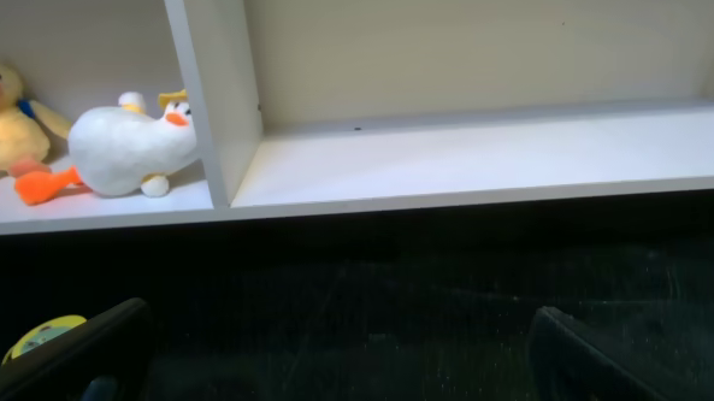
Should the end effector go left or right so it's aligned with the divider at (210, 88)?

Left.

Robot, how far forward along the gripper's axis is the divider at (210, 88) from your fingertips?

21.6cm.

